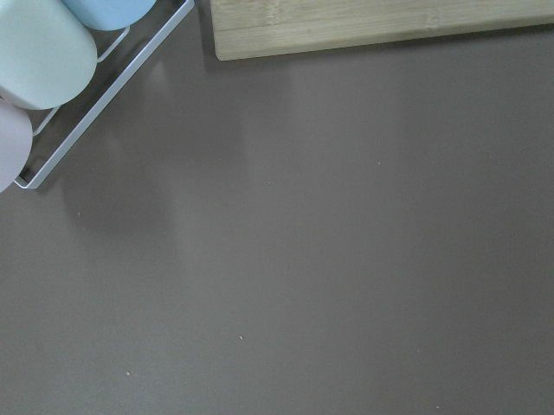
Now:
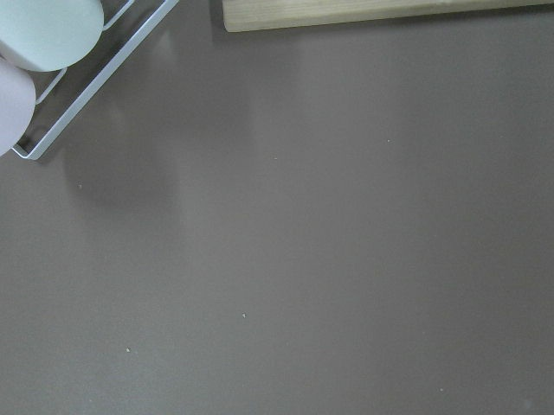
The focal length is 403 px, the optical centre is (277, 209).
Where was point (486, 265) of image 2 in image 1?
[479, 284]
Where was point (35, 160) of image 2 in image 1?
[34, 189]
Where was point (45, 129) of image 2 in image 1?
[43, 159]
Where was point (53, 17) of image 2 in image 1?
[47, 60]
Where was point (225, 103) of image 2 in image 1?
[219, 129]
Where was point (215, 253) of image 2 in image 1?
[212, 277]
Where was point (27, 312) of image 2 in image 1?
[29, 337]
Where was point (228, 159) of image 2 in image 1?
[222, 184]
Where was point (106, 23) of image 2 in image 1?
[100, 56]
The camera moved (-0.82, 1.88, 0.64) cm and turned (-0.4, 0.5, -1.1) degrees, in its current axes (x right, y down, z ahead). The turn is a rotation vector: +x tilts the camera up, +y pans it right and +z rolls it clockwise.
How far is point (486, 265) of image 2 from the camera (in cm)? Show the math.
In image 1: (479, 284)
Lens distortion: small
With the camera's turn undone = (479, 284) rotated by (0.4, -0.5, 1.1) degrees = (473, 285)
Disparity in y = 285 − 265 = 20 px
Pixels from centre = 285 − 209 = 76 px
Depth = (focal length × move down − pixels from centre × move ahead) / disparity = (403 × 1.88 − 76 × 0.64) / 20 = (757.64 − 48.64) / 20 = 709 / 20 = 35.5 cm
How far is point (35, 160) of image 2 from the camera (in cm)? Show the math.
In image 1: (34, 189)
Lens distortion: small
With the camera's turn undone = (34, 189) rotated by (0.4, -0.5, 1.1) degrees = (30, 181)
Disparity in y = 181 − 160 = 21 px
Pixels from centre = 181 − 209 = -28 px
Depth = (focal length × move down − pixels from centre × move ahead) / disparity = (403 × 1.88 − (-28) × 0.64) / 21 = (757.64 − (-17.92)) / 21 = 775.56 / 21 = 36.9 cm
